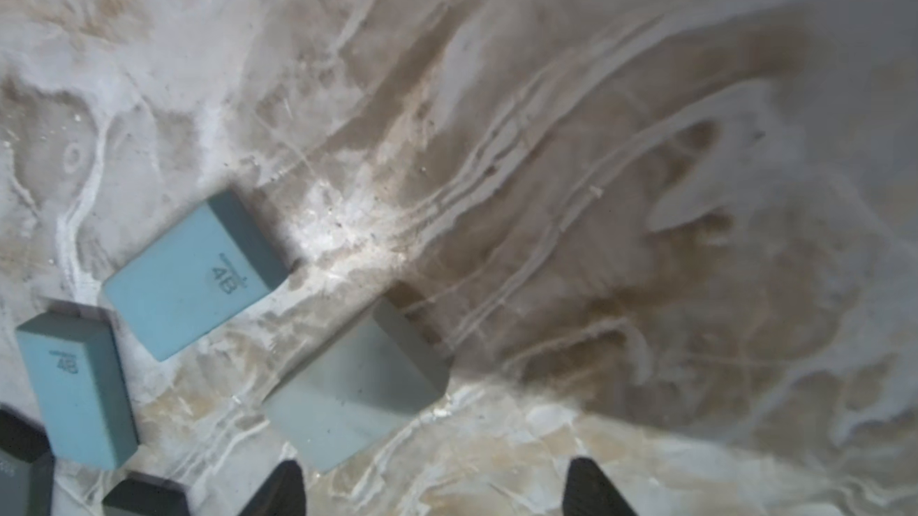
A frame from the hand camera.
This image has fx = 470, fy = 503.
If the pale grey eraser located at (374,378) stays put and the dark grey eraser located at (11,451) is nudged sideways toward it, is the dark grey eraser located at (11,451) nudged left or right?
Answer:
right
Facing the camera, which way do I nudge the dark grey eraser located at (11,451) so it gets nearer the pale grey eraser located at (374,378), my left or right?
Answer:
left
